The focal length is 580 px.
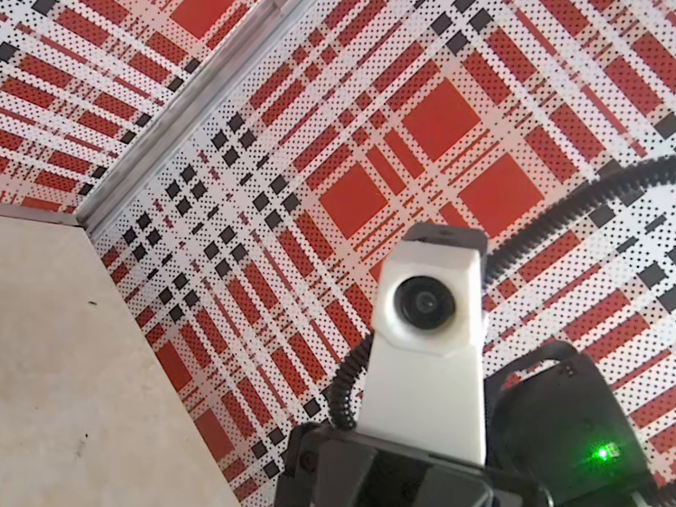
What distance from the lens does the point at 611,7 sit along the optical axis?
0.698 metres

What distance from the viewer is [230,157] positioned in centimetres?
83.5

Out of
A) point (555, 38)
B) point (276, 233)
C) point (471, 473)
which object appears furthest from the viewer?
point (276, 233)

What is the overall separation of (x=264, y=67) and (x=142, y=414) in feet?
1.529

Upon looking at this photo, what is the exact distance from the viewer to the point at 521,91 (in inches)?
28.37

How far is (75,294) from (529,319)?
56.0cm

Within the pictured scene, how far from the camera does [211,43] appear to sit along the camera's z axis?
797 mm

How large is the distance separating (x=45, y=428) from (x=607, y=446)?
0.507 meters

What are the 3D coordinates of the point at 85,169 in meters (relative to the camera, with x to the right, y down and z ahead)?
(-0.362, -0.109, 0.816)

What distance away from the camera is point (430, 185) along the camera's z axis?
2.445 ft

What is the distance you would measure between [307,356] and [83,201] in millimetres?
403

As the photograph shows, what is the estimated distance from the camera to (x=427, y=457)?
0.217 metres

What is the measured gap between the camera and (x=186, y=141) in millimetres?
860

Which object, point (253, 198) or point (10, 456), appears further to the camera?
point (253, 198)

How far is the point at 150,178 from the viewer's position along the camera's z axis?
0.877 metres

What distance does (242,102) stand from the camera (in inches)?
32.88

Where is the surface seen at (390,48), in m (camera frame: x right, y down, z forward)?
(0.061, -0.237, 0.772)

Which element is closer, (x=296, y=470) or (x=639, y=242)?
(x=296, y=470)

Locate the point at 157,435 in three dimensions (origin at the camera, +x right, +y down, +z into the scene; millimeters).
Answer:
(-221, 208, 679)

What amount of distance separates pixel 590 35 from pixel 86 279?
0.671 metres

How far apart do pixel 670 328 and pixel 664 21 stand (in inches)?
12.07

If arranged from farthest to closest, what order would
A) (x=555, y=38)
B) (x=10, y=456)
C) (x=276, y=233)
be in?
(x=276, y=233)
(x=555, y=38)
(x=10, y=456)
